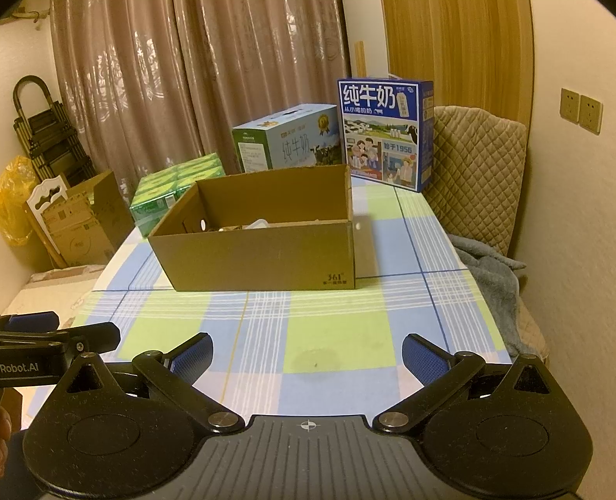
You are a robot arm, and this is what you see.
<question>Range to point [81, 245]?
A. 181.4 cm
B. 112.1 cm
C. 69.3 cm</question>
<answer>B.</answer>
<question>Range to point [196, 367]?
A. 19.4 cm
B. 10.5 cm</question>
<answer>B.</answer>
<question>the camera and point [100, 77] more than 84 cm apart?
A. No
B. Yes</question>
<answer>B.</answer>
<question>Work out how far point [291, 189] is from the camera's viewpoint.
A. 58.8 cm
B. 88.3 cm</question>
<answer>A.</answer>
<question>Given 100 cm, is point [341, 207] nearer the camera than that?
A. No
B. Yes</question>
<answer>B.</answer>
